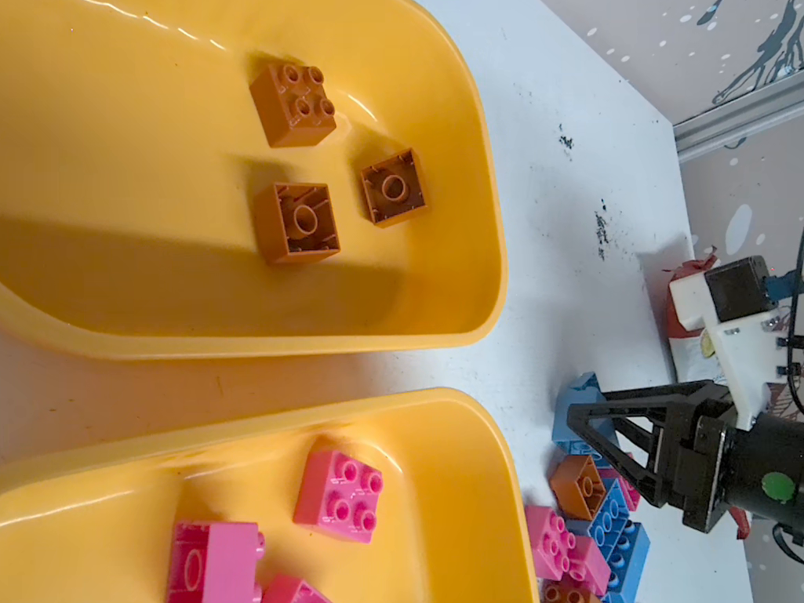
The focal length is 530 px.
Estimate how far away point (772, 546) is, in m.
0.67
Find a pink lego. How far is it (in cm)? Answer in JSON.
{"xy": [216, 550], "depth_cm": 18.2}
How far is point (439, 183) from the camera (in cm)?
30.4
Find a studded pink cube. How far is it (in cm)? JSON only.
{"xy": [341, 484], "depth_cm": 23.7}
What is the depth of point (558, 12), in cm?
56.9
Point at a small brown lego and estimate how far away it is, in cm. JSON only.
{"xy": [294, 109], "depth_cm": 25.4}
